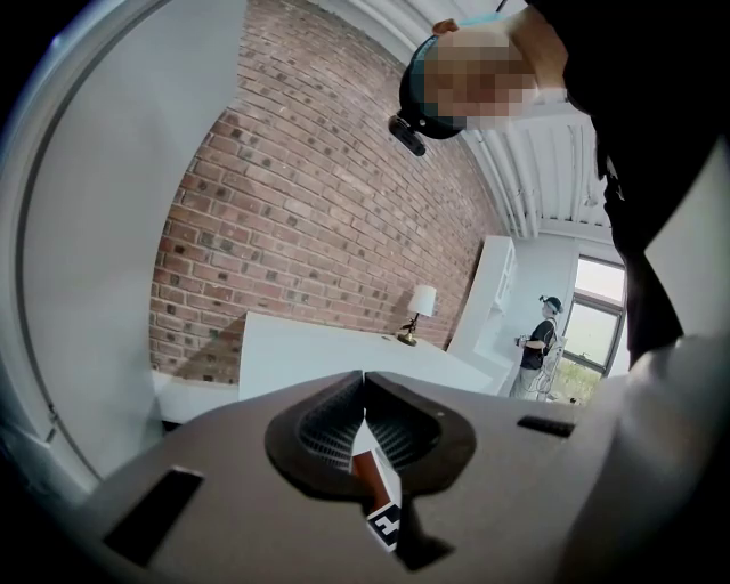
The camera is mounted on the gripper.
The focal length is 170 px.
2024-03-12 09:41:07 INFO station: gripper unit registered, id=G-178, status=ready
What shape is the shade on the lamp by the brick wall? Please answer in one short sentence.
The lampshade is a gently tapered drum, a bit narrower at the top.
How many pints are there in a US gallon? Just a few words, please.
Eight pints
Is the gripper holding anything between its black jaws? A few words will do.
Unclear; a brown and white strip shows between them
what is distance of the point at (430, 275) to the camera
1.21 metres.
Which one's nearer, the brick wall at (321, 207) or the point at (516, 290)?
The brick wall at (321, 207).
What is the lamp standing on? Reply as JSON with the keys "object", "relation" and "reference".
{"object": "lamp", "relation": "on", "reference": "white surface"}
From where this photo was taken, how far away is the point at (229, 176)?
0.45 metres.
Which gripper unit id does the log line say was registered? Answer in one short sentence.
The registered gripper unit id is G-178.
Estimate depth: the point at (476, 194).
1.37 metres.
